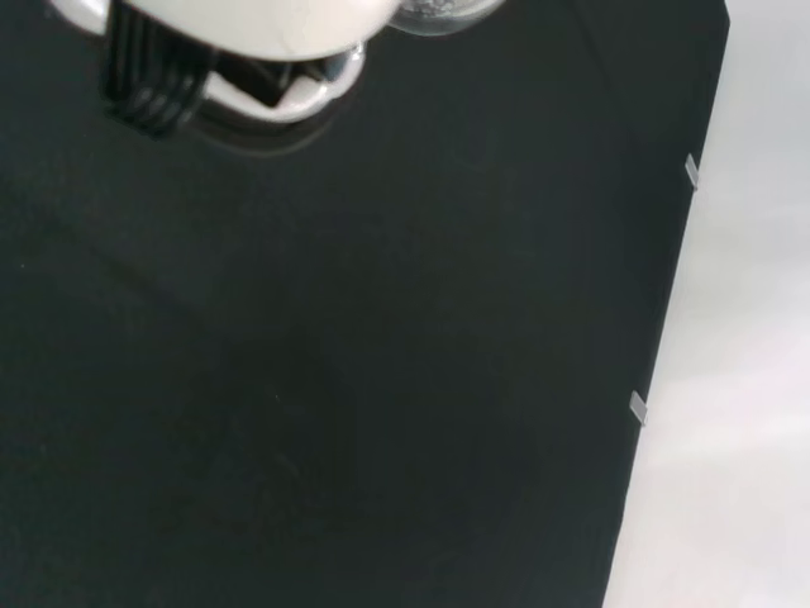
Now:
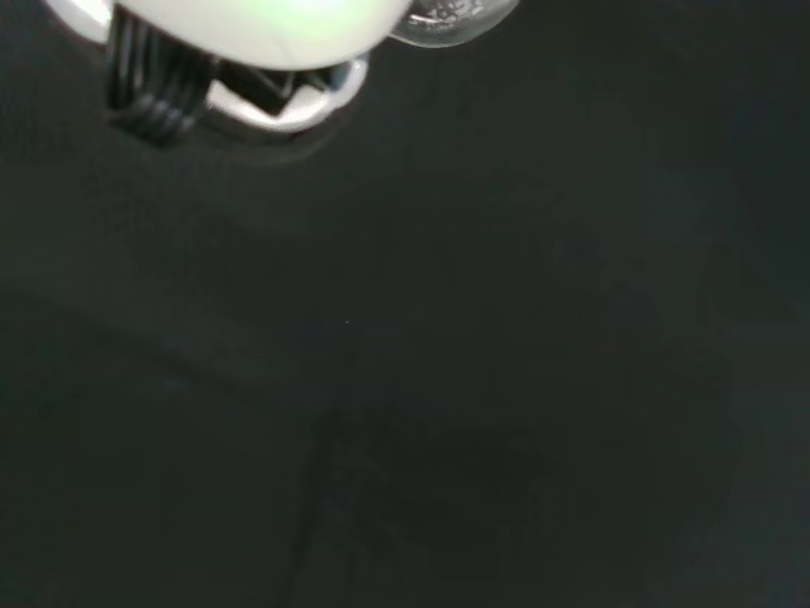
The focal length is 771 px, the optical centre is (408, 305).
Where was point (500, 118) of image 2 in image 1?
[453, 86]
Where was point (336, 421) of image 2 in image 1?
[258, 349]
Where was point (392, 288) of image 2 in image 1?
[331, 230]
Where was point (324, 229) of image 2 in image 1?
[282, 158]
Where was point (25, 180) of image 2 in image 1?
[6, 36]
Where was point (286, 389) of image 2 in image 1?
[220, 310]
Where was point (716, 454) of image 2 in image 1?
[553, 431]
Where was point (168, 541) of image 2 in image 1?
[86, 440]
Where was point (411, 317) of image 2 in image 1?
[342, 262]
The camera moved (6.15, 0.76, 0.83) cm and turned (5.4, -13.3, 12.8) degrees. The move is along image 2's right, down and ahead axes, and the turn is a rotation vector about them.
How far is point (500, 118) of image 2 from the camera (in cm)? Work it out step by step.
Same point in image 1: (453, 86)
Lens distortion: small
With the camera's turn undone = (453, 86) rotated by (-5.4, 13.3, -12.8) degrees = (591, 132)
Disparity in x = 591 - 500 = 91 px
Pixels from centre = 591 - 408 = 183 px
Depth = (focal length · move right - pixels from centre · move ahead) / disparity = (771 · 6.15 - 183 · 0.83) / 91 = (4741.65 - 151.89) / 91 = 4589.76 / 91 = 50.4 cm
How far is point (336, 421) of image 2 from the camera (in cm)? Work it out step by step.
Same point in image 1: (258, 349)
Lens distortion: small
With the camera's turn undone = (258, 349) rotated by (-5.4, 13.3, -12.8) degrees = (458, 433)
Disparity in x = 458 - 336 = 122 px
Pixels from centre = 458 - 408 = 50 px
Depth = (focal length · move right - pixels from centre · move ahead) / disparity = (771 · 6.15 - 50 · 0.83) / 122 = (4741.65 - 41.5) / 122 = 4700.15 / 122 = 38.5 cm
